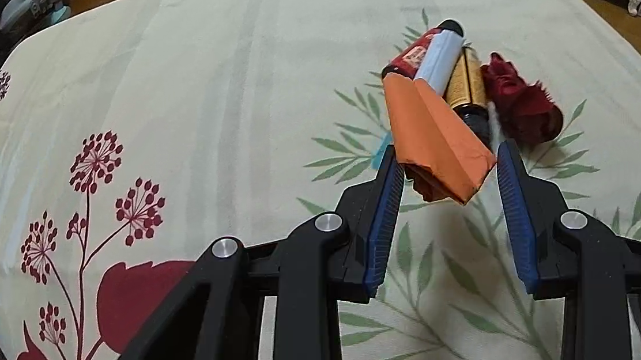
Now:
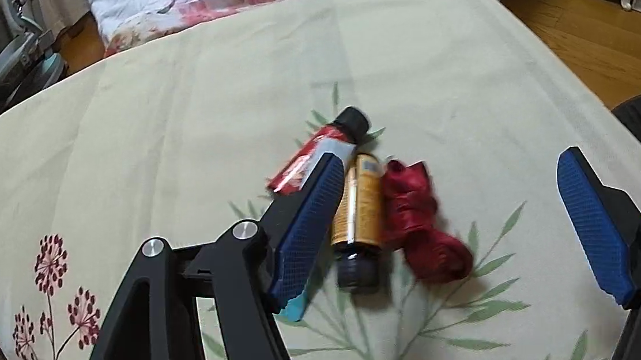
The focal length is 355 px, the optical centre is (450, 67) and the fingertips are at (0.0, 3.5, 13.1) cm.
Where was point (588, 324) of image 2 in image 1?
out of view
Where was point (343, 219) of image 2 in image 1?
[459, 88]
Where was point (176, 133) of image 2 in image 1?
[268, 37]
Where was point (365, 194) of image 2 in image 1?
[474, 73]
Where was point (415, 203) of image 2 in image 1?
[515, 80]
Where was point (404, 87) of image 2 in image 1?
[483, 16]
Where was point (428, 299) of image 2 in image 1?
[522, 159]
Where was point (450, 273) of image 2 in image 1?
[545, 133]
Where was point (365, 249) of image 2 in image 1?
[476, 111]
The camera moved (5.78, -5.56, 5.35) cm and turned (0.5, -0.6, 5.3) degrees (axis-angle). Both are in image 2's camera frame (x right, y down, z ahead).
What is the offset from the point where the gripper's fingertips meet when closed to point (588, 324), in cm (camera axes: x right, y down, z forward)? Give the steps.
Match in image 1: out of view, so can't triangulate
Depth ≈ 12.0 cm
Right of the camera ≈ 6.3 cm
Down from the camera ≈ 11.7 cm
From the fingertips = (right, down, depth) - fingertips = (6.3, 11.7, 12.0) - (0.0, 3.5, 13.1) = (6.3, 8.2, -1.1) cm
Would the fingertips close on that exact spot? no
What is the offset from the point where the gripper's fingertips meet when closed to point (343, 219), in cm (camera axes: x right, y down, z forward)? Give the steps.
Match in image 1: (459, 88)
Lens distortion: too large to triangulate
Depth ≈ 14.4 cm
Right of the camera ≈ -4.8 cm
Down from the camera ≈ 6.8 cm
From the fingertips = (right, down, depth) - fingertips = (-4.8, 6.8, 14.4) - (0.0, 3.5, 13.1) = (-4.8, 3.3, 1.3) cm
Would the fingertips close on that exact spot? no
